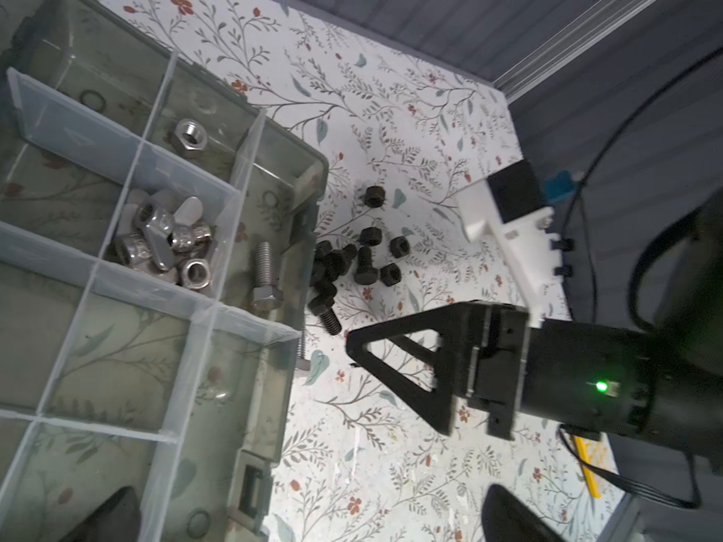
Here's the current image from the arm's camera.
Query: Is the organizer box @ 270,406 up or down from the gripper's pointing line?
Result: down
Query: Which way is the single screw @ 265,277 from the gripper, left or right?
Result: left
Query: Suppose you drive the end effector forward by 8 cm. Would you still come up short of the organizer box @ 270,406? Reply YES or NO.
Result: YES
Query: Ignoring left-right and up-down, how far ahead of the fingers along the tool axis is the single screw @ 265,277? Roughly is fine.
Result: around 19 cm
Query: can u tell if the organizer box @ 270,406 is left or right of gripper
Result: left
